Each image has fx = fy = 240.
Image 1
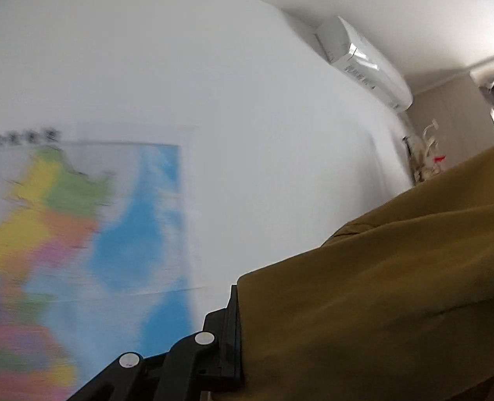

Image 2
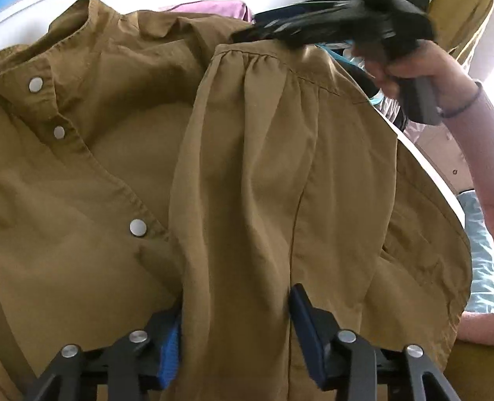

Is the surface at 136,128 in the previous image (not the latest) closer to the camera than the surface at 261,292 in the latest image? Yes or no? No
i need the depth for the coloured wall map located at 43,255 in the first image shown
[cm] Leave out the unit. 26.3
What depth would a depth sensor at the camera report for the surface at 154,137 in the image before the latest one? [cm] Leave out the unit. 41.0
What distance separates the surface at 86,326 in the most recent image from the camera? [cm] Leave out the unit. 9.8
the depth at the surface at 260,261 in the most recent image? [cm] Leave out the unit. 10.8
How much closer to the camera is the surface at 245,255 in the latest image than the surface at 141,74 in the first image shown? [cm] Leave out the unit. 30.9
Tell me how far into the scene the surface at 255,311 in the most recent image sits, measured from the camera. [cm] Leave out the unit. 10.1
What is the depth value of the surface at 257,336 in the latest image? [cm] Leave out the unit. 9.8
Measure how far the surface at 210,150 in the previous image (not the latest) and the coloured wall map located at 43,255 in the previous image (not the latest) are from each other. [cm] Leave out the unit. 36.2
